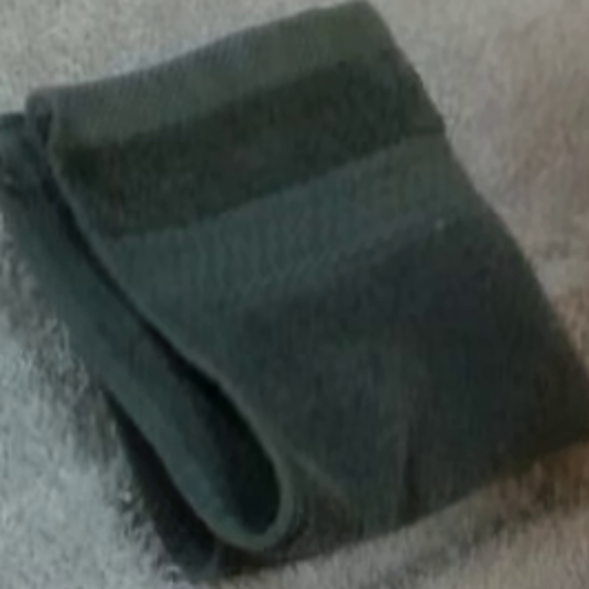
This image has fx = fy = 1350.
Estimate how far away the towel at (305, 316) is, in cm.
36.4
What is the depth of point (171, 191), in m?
0.344
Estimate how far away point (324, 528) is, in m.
0.332
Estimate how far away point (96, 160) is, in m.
0.337
